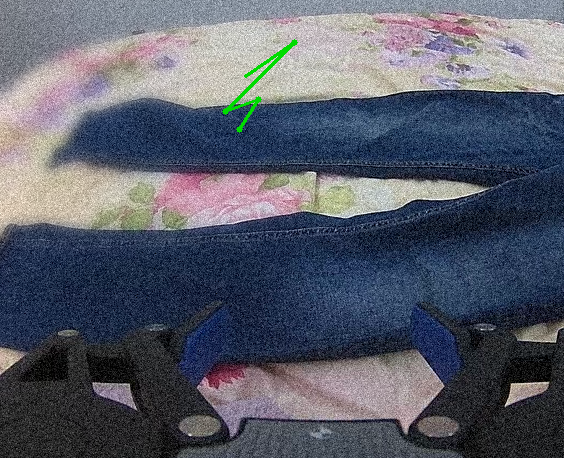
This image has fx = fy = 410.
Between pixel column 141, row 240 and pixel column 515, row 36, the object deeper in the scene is pixel column 515, row 36.
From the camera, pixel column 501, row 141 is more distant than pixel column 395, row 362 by 193mm.
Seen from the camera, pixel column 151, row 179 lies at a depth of 534mm.
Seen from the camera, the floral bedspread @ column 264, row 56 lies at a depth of 807mm.
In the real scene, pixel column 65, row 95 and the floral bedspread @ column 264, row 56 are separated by 454mm, point to point.
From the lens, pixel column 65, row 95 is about 782mm away.
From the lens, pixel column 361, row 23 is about 915mm away.
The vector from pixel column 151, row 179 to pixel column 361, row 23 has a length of 698mm.
